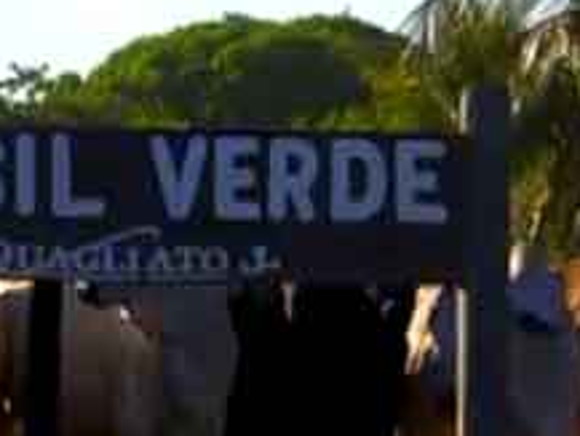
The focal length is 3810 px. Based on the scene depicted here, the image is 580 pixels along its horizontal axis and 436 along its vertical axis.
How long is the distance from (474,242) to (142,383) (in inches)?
131

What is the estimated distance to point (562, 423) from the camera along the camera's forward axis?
1838 cm

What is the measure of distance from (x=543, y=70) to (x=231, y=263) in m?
13.8

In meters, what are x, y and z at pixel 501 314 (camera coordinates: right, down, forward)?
(0.89, 0.40, 16.11)

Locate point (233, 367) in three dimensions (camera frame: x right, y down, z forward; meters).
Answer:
(-0.28, 0.75, 19.20)

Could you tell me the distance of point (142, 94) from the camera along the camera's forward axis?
50.5 meters

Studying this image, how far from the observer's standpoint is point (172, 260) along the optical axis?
15621 mm

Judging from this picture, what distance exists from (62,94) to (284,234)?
107 ft

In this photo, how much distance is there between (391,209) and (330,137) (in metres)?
0.40

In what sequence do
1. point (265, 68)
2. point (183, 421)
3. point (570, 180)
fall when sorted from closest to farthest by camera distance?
point (183, 421) → point (570, 180) → point (265, 68)

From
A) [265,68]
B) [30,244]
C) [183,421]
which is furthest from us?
[265,68]

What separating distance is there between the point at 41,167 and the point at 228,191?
77 centimetres

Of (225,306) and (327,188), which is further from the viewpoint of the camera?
(225,306)

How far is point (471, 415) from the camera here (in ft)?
53.3

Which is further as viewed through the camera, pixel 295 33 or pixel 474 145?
pixel 295 33

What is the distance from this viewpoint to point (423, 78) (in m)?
30.1

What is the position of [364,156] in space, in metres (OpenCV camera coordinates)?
(0.31, -0.25, 15.82)

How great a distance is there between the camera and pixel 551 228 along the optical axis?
29352mm

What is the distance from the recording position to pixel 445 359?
19.6 metres

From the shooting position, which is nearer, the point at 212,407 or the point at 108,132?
the point at 108,132

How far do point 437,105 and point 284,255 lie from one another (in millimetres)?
14924

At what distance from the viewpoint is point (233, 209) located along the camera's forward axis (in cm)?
1563

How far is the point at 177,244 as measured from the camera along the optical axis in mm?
15622
